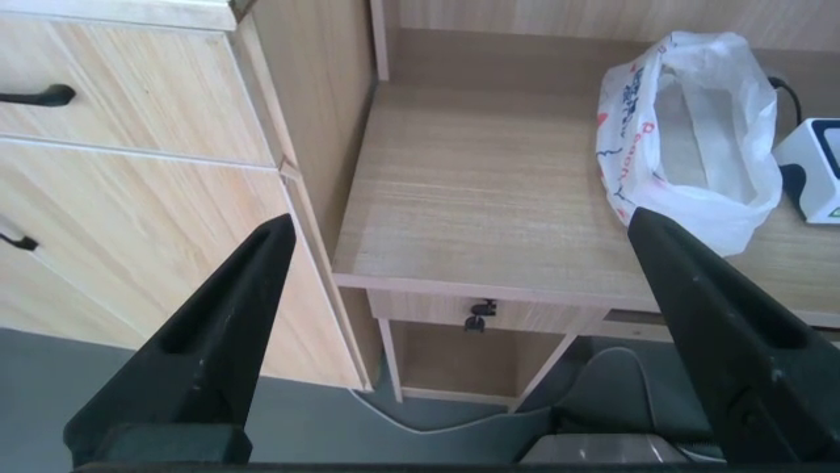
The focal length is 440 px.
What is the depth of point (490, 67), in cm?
67.2
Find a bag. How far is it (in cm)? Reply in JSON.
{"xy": [687, 104], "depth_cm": 61.4}
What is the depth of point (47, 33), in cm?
31.6
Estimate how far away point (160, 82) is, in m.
0.336
